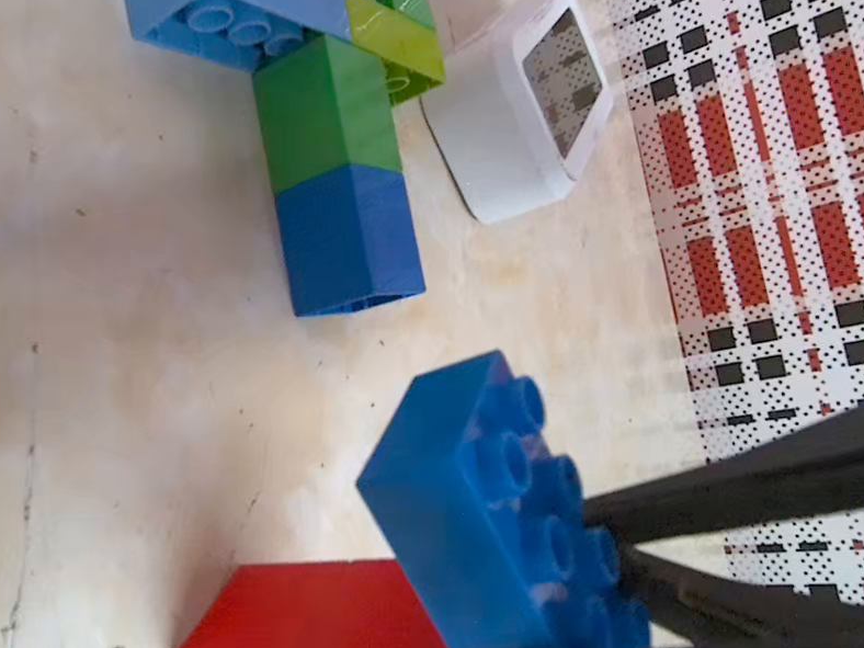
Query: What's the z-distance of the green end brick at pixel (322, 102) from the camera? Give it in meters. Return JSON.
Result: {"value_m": 0.227}
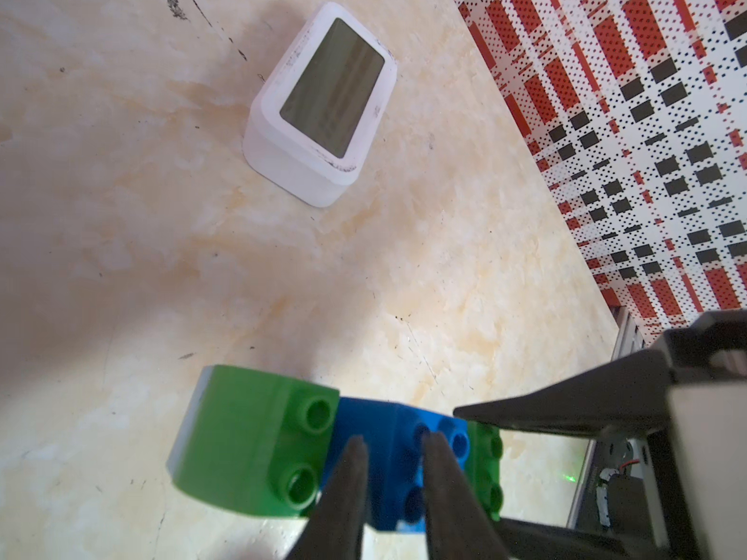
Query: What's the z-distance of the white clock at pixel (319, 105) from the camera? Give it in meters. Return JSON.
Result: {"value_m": 0.215}
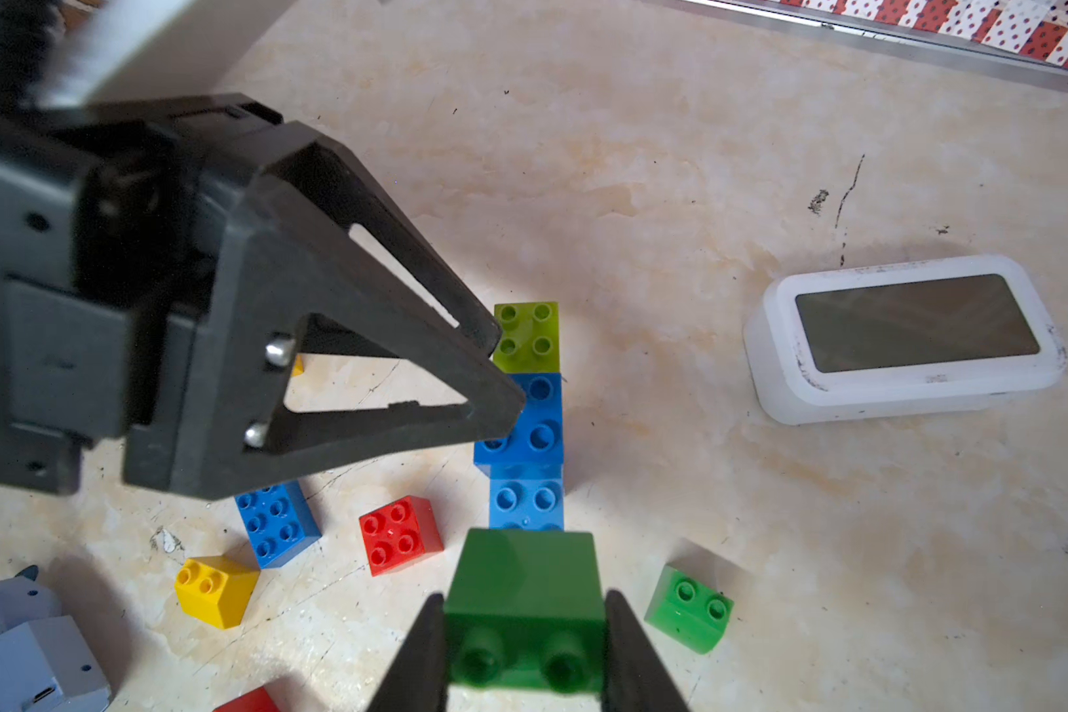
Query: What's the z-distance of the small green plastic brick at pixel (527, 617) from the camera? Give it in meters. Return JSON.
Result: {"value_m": 0.084}
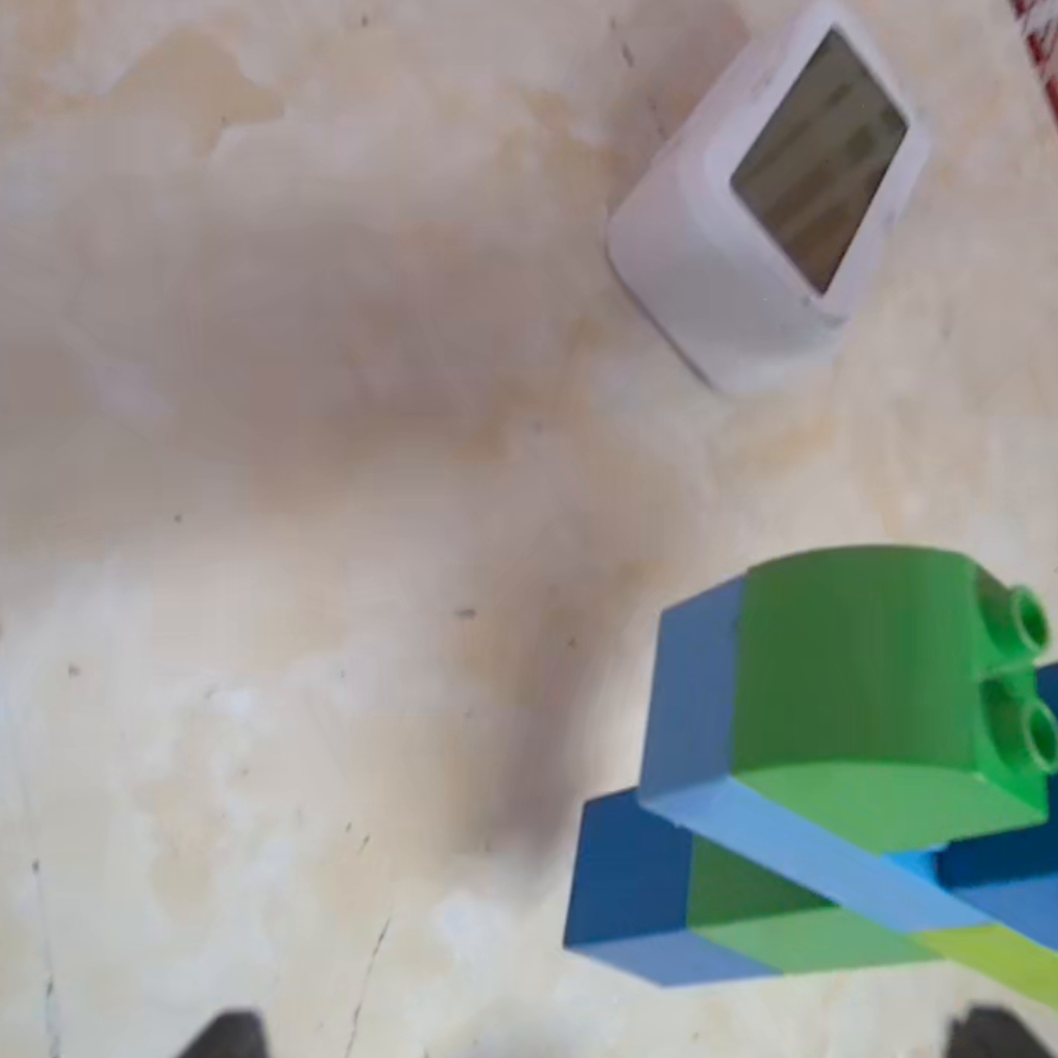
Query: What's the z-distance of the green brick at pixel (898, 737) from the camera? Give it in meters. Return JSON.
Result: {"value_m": 0.130}
